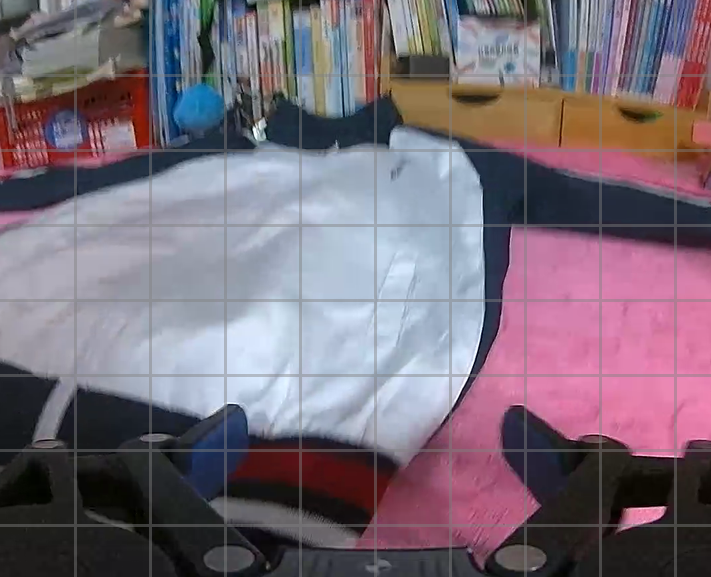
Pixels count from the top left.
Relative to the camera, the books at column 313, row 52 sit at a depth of 27.0 in.
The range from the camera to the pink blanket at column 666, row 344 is 9.2 in.
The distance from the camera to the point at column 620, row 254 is 13.2 in.
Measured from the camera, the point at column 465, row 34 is 23.7 in away.
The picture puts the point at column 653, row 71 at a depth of 23.0 in.
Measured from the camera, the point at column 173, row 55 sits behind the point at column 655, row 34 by 4.3 in.
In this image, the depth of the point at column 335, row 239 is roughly 12.8 in.
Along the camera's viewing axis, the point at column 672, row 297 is 10.9 in out.
